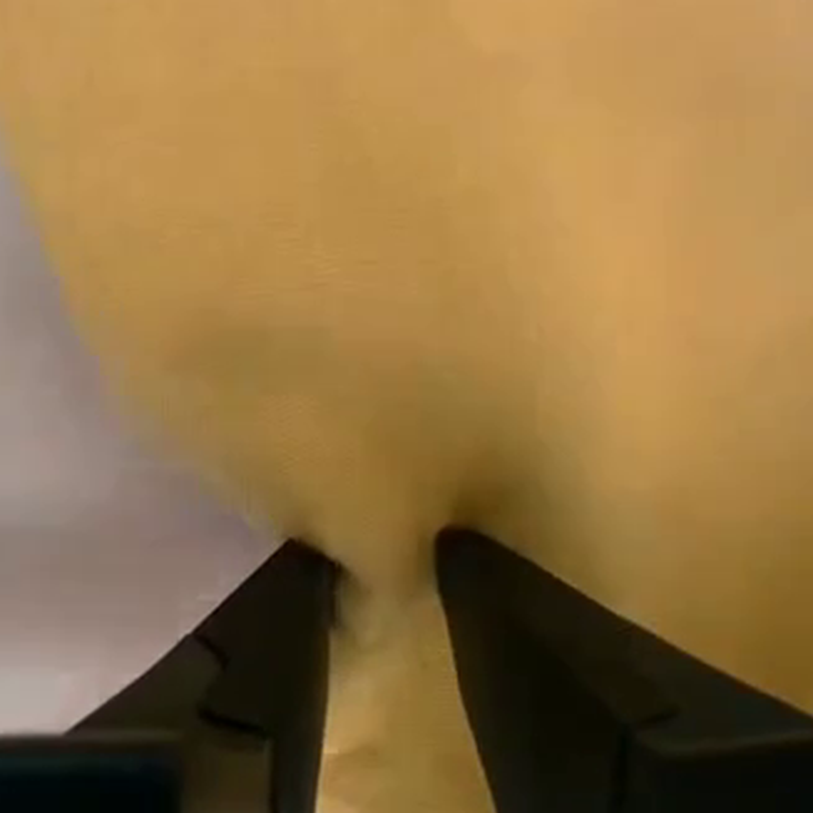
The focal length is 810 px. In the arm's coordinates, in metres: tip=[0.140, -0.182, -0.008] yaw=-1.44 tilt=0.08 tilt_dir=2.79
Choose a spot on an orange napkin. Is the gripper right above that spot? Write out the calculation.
Orange napkin: pixel (548, 254)
Going straight down, the gripper lands at: (379, 554)
Error right in the picture ≈ 0.018 m
Error up in the picture ≈ 0.040 m
Picture right, in the arm's axes = (cos(yaw), sin(yaw)) = (cos(-1.44), sin(-1.44)) = (0.130, -0.991)
Picture up, in the arm's axes = (-sin(yaw), cos(yaw)) = (0.991, 0.130)
Move = error right × picture right + error up × picture up = 0.018 × (0.130, -0.991) + 0.040 × (0.991, 0.130) = (0.042, -0.013) m
Target = tip + move = (0.140, -0.182) + (0.042, -0.013) = (0.182, -0.195) m
Distance to move = √(0.042² + (-0.013)²) = 0.044 m
Lined up (within 0.02 m)? 0.044 ≥ 0.02, so no
